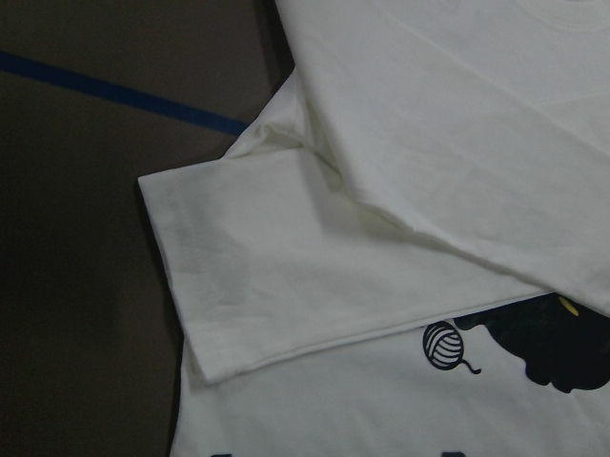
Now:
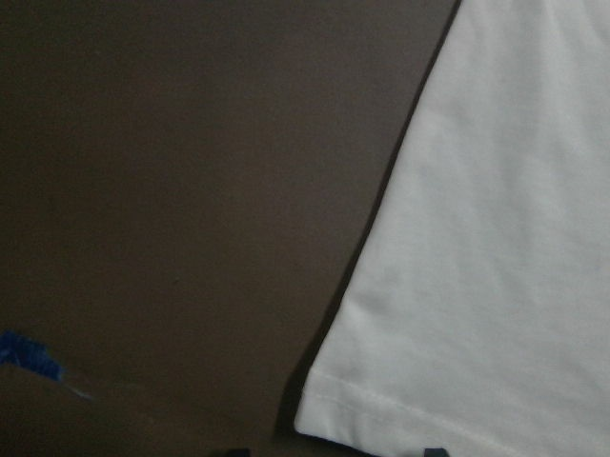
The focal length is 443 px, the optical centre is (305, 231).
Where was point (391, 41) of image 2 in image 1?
out of view
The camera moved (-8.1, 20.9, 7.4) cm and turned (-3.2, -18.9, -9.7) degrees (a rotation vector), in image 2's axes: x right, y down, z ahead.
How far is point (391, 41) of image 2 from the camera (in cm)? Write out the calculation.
In image 1: out of view, so can't triangulate
Depth by eye ≈ 16.4 cm
